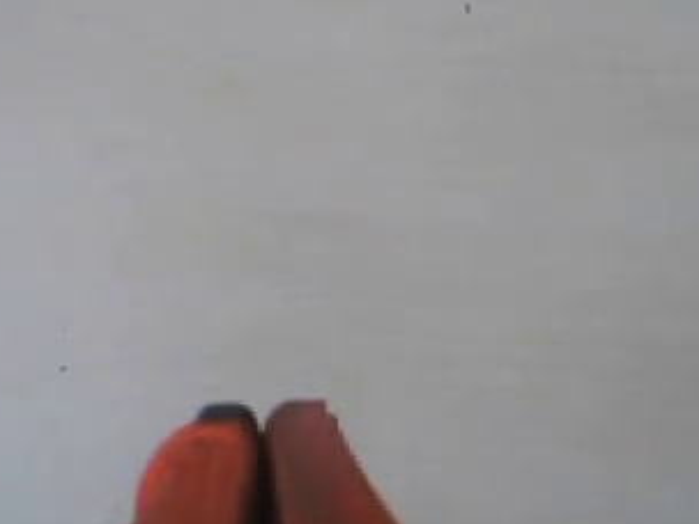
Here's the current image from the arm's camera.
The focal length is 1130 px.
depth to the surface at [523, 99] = 315 mm.
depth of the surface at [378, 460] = 306 mm.
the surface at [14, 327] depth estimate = 317 mm.
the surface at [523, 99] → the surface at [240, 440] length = 226 mm.
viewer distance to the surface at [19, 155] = 323 mm.
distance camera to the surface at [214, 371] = 312 mm.
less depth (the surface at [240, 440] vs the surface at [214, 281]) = The surface at [240, 440].
